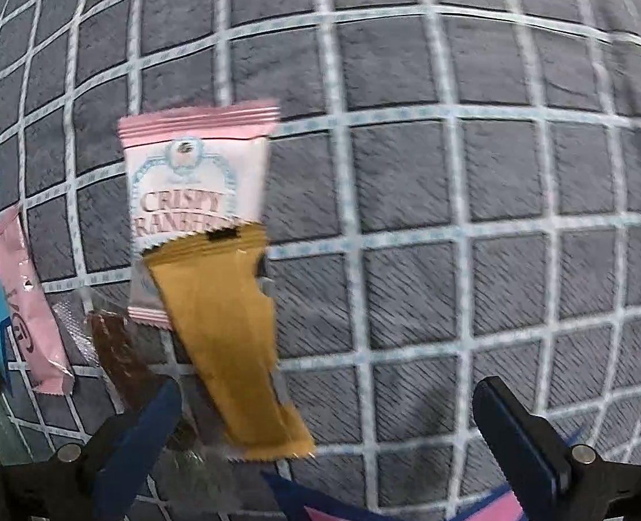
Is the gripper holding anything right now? No, its fingers are apart and nothing is gripped between them.
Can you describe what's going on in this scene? Several small wrapped snacks lie on a dark grey fabric with a pale grid pattern, mostly grouped toward the left. Two dark gripper fingers reach in from the bottom of the view, one on each side.
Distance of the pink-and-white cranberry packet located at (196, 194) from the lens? approx. 102 mm
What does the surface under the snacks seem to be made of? Woven or quilted fabric
